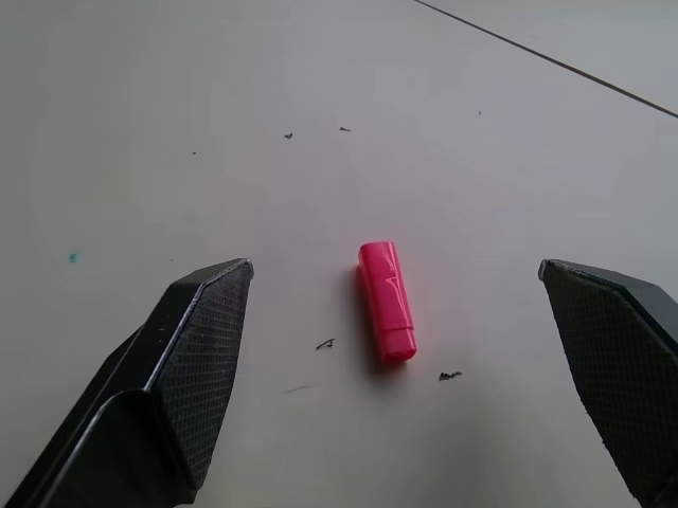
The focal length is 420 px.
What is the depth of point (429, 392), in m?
0.105
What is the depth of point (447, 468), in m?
0.092
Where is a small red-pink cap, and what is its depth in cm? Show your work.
Pixel: (386, 300)
Edge pixels: (373, 242), (401, 363)
Size in the image = √((401 − 373)² + (363 − 242)²) = 124 px
Actual size ≈ 3.2 cm
Depth = focal length × actual size ÷ size in the image = 420 × 3.2 ÷ 124 = 10.8 cm
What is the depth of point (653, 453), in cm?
6.4
